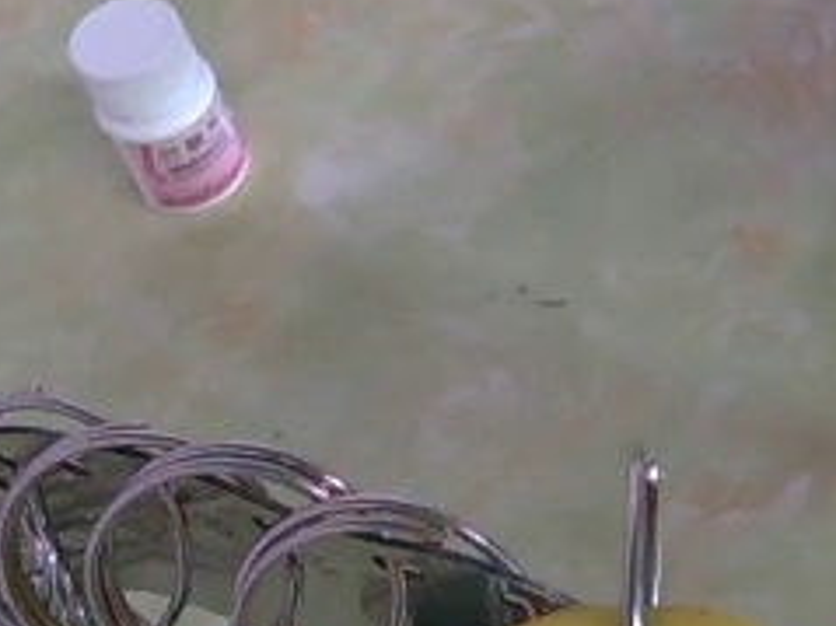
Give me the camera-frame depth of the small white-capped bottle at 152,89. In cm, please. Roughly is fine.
30
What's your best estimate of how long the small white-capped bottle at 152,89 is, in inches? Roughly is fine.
2
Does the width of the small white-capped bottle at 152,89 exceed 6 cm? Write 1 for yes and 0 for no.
0
